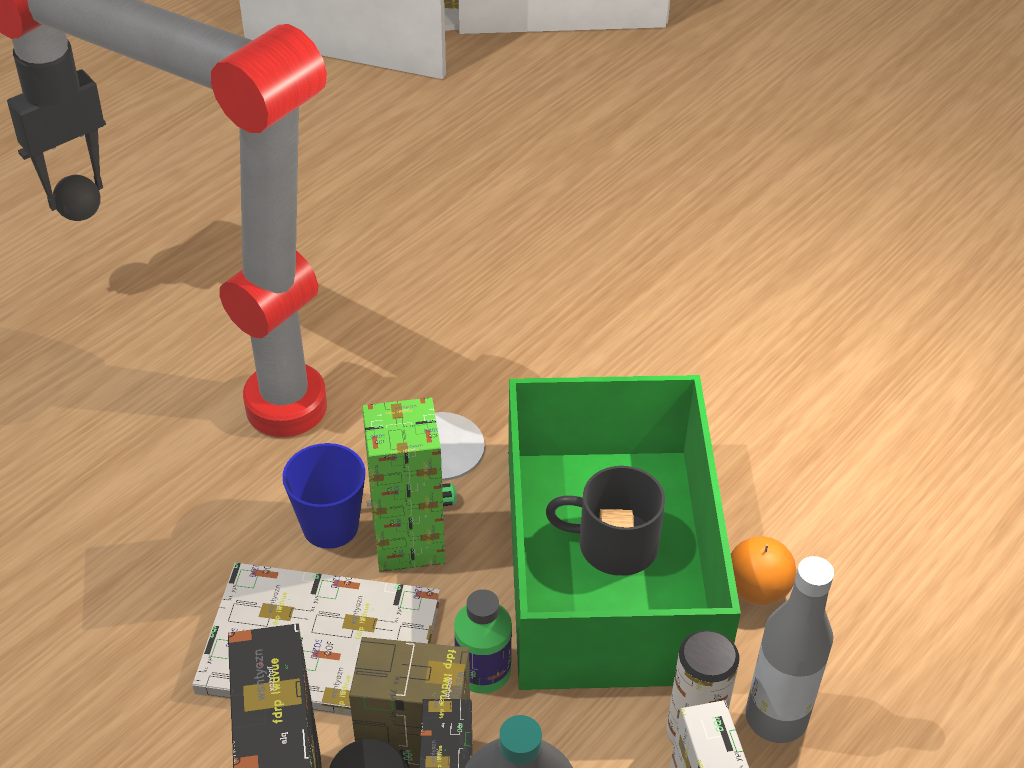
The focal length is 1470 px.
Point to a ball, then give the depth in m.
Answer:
(76,197), 1.652 m

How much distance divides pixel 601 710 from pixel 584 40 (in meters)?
1.130

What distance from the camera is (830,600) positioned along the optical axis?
148.7cm

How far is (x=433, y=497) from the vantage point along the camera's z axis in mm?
1431

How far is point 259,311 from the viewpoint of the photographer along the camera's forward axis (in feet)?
4.877

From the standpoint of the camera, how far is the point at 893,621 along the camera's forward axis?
4.824 ft

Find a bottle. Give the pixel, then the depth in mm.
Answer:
(485, 640), 1350 mm

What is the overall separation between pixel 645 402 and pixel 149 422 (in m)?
0.555

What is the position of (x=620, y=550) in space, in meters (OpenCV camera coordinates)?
(0.109, 0.167, 1.471)

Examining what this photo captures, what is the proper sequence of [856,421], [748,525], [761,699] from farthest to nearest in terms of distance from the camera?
[856,421]
[748,525]
[761,699]

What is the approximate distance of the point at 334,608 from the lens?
1.455 meters

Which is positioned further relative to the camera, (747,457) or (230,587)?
(747,457)

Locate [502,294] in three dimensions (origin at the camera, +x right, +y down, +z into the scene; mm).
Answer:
(-12, -109, 1794)

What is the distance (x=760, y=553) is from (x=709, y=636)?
17.6 cm

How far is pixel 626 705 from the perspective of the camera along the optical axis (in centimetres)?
140.1

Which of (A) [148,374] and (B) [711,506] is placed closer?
(B) [711,506]

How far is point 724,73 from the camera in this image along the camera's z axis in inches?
83.44

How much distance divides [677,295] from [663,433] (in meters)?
0.263

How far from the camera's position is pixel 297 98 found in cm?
129.6
